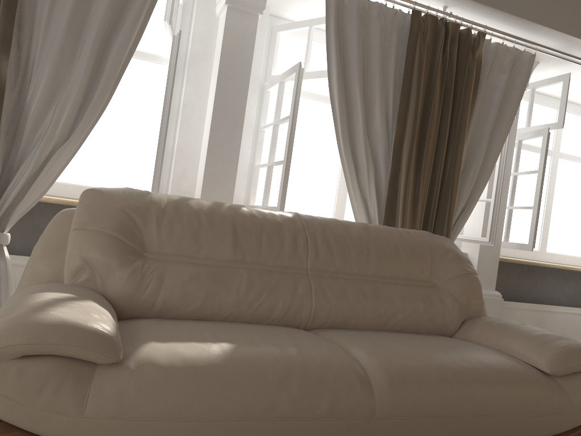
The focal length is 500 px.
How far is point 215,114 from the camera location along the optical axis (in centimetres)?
302

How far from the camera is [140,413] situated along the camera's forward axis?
122cm

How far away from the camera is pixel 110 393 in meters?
1.21

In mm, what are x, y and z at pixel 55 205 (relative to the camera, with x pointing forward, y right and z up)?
(3060, -1430, 78)

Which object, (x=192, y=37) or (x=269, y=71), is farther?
(x=269, y=71)

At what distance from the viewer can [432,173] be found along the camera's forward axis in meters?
3.12

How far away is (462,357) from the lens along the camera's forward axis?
5.66ft

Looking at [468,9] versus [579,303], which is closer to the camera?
[468,9]

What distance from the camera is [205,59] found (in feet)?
11.0

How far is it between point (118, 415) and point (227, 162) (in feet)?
6.64

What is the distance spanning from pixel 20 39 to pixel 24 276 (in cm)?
124

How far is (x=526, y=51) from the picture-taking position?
133 inches

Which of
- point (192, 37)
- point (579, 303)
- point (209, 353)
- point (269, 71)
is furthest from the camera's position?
point (579, 303)

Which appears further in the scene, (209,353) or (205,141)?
(205,141)

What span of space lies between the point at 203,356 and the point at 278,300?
575mm

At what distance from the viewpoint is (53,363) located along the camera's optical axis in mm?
1177

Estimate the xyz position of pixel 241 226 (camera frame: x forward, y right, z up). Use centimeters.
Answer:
(199, -19, -3)

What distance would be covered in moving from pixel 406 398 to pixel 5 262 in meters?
1.89

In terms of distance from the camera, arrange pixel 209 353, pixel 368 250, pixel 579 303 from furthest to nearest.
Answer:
pixel 579 303
pixel 368 250
pixel 209 353

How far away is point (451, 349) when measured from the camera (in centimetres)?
180

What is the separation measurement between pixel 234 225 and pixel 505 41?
263 centimetres

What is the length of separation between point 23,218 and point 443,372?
8.39 feet

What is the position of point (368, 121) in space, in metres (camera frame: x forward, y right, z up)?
(3.02, 0.47, 0.58)
